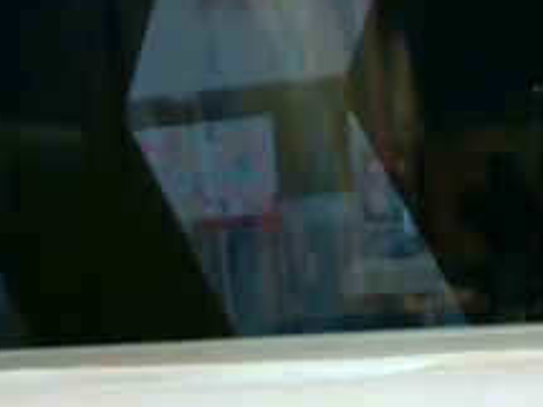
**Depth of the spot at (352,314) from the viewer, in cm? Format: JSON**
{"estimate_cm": 71}

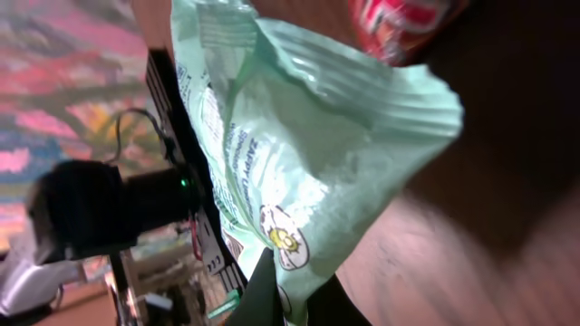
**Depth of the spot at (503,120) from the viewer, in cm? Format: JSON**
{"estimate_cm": 11}

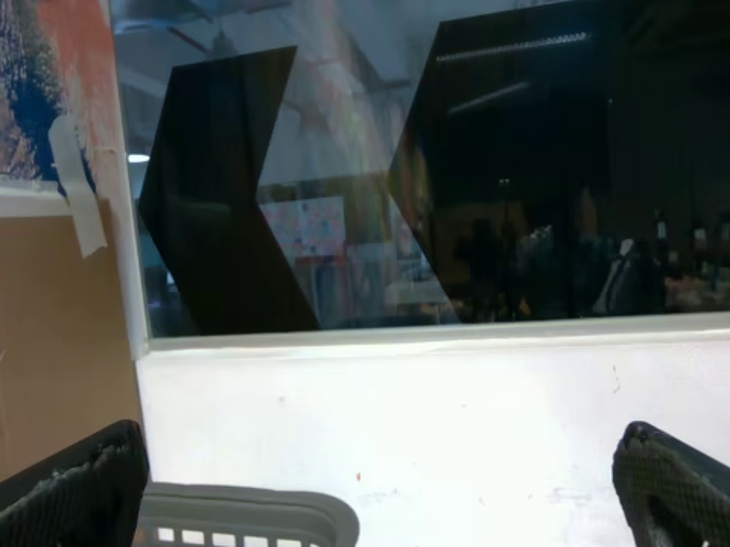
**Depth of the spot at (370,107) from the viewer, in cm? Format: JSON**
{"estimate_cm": 70}

